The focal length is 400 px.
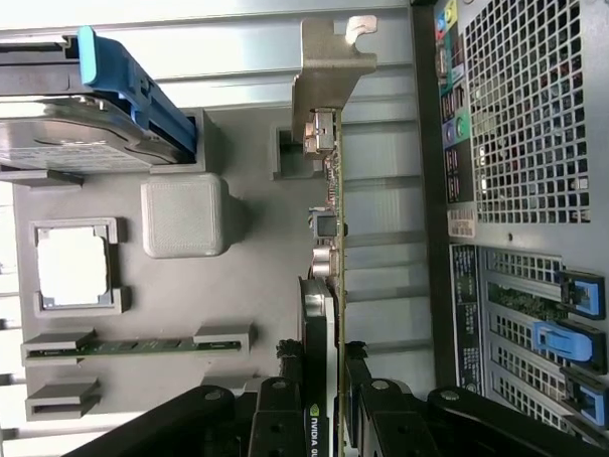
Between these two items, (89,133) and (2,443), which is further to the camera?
(2,443)

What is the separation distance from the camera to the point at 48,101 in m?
0.125

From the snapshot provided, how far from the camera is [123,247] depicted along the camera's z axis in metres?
0.271

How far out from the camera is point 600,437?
0.145 m

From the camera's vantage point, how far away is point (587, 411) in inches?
5.83

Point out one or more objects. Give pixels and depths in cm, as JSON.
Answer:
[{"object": "gpu", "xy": [333, 243], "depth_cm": 16.0}, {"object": "silver bracket", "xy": [331, 66], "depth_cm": 12.2}]

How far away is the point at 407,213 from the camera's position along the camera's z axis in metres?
0.285

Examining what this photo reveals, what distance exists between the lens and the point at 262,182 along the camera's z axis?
0.278 metres

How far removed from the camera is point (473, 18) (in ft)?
0.713

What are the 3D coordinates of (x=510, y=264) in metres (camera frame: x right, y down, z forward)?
(0.119, 0.021, 0.229)

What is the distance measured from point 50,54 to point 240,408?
12.2 centimetres

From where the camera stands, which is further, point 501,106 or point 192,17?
point 192,17

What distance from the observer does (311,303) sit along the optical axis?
147mm

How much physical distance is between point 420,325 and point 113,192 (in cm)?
23.7

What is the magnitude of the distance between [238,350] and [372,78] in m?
0.208

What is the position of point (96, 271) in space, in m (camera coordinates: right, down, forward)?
(-0.137, 0.028, 0.257)

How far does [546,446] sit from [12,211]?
12.82 inches
